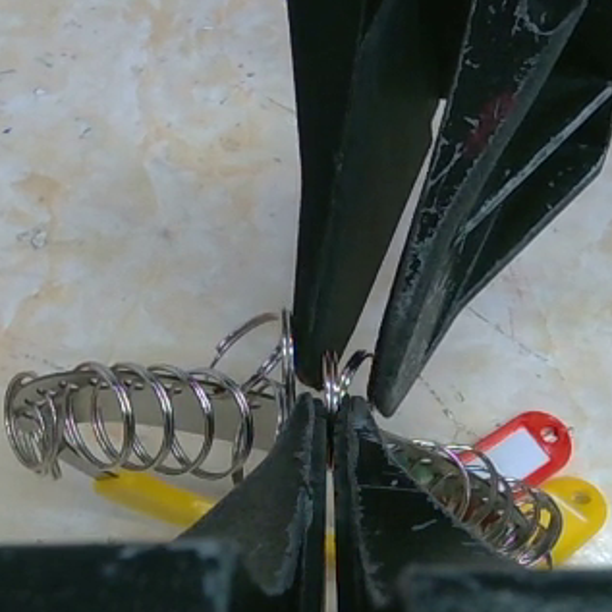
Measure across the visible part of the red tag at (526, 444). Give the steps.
Physical span ≈ 2.1 cm
Opposite edges: (510, 421), (549, 476)
Apparent span = √((549 - 510)² + (476 - 421)²) = 67 px
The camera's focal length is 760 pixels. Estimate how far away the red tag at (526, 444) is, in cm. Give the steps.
Distance from the camera = focal length · physical span / apparent span = 760 · 2.1 / 67 = 23.8 cm
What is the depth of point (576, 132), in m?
0.16
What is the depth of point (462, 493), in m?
0.17
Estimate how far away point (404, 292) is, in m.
0.14
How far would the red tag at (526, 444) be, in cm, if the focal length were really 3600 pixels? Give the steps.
Distance from the camera = focal length · physical span / apparent span = 3600 · 2.1 / 67 = 112.8 cm
